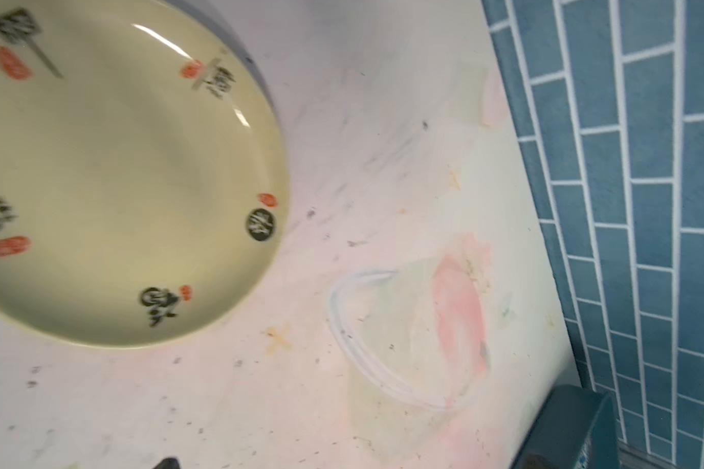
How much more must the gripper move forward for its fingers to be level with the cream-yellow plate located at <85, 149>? 4.1 inches.
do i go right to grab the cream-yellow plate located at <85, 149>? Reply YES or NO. NO.
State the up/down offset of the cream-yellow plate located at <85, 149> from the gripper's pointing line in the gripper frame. Up: 2.4 inches.
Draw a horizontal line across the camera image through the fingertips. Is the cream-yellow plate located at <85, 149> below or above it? Above.
